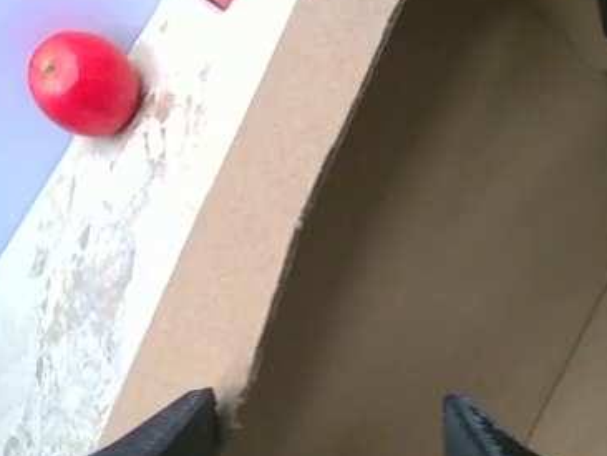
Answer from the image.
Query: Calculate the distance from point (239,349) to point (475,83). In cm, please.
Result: around 14.0 cm
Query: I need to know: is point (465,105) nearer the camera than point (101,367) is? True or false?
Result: true
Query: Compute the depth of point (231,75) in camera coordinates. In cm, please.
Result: around 48.2 cm
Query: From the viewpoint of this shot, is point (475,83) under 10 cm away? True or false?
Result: false
